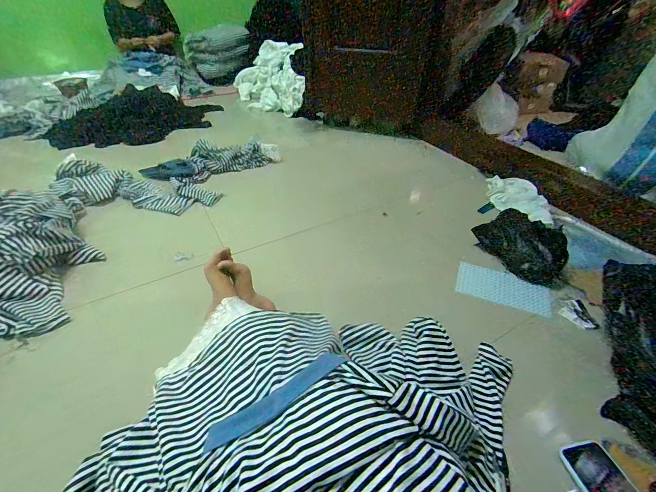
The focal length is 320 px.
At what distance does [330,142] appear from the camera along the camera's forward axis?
1.548 m

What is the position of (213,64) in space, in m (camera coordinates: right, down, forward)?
(-0.784, -1.245, 2.237)

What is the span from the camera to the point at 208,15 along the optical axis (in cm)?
226.4

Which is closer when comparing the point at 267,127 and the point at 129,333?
the point at 129,333

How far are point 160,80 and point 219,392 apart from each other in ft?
7.468

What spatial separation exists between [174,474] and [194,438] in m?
0.049

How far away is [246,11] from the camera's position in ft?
7.441

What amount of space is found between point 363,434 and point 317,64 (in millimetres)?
1683

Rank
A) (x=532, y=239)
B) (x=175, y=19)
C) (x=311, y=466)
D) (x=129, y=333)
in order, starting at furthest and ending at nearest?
(x=175, y=19), (x=532, y=239), (x=129, y=333), (x=311, y=466)

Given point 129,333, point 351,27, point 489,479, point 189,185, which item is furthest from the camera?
point 351,27

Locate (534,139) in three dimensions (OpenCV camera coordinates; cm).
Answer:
(79.8, -41.0, 122.7)

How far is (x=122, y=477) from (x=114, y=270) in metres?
0.601

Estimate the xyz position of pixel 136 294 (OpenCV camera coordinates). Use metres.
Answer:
(-0.504, 0.129, 0.858)

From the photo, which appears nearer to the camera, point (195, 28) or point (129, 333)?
point (129, 333)

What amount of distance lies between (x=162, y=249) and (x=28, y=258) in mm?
305

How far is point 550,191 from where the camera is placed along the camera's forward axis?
1.183 meters

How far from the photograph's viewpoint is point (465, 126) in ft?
4.546

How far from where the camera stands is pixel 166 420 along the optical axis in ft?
1.754

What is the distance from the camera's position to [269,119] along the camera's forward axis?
6.324ft

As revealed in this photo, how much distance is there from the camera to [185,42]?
89.17 inches

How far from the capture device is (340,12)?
143.3 cm

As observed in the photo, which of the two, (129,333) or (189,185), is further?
(189,185)

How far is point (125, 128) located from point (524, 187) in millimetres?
1972
